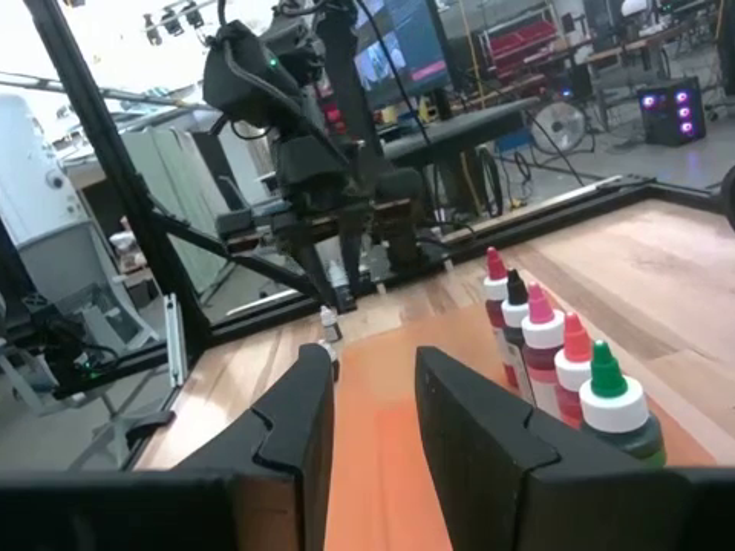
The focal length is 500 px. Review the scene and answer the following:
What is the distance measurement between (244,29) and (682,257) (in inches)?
19.56

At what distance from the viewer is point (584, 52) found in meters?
4.458

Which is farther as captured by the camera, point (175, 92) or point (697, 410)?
point (175, 92)

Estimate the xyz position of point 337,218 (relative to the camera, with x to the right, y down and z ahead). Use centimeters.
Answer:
(-2.6, -4.9, 42.4)

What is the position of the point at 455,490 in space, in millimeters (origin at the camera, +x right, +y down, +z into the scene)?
(14, 36, 83)

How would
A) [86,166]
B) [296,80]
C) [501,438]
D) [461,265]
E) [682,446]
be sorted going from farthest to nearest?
[86,166] → [461,265] → [296,80] → [682,446] → [501,438]

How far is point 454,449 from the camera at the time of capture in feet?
0.273

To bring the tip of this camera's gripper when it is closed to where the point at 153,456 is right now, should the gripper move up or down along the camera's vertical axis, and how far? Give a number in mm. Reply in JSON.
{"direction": "down", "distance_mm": 179}

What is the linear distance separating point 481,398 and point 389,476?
1.079 ft

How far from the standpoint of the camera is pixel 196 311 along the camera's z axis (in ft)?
2.546

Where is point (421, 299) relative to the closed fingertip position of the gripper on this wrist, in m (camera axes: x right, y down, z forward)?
(0.071, 0.013, 0.581)

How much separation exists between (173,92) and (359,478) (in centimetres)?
516.6

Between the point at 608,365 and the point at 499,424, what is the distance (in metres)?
0.187

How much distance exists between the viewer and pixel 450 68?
118.6 cm

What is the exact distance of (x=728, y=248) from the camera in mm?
542

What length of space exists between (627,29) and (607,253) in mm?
4666

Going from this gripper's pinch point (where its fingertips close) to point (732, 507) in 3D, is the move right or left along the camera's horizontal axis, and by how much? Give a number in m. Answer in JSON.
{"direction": "right", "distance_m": 0.025}

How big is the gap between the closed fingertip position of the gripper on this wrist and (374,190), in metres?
0.343

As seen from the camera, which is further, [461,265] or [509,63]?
[509,63]

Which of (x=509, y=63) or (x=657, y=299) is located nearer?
(x=657, y=299)

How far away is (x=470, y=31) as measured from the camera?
4468 mm

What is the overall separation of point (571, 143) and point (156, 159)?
3849mm

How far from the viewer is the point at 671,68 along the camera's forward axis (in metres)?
4.384

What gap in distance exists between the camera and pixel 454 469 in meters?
0.084

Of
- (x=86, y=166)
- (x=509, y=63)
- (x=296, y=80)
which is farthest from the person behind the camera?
(x=509, y=63)

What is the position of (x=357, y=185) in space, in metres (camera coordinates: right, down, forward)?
(-0.009, -0.076, 0.425)

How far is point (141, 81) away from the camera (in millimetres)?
4631
